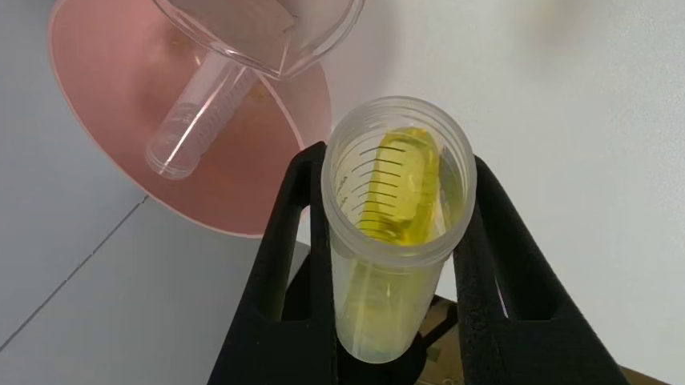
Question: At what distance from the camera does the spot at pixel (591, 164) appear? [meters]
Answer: 0.258 m.

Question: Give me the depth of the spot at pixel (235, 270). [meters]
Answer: 0.669 m.

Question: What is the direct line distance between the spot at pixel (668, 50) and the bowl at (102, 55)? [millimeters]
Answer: 271 mm.

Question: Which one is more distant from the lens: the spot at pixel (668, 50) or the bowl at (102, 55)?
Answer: The bowl at (102, 55).

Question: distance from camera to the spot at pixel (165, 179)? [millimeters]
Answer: 313 mm.

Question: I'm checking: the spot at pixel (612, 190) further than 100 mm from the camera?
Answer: Yes.

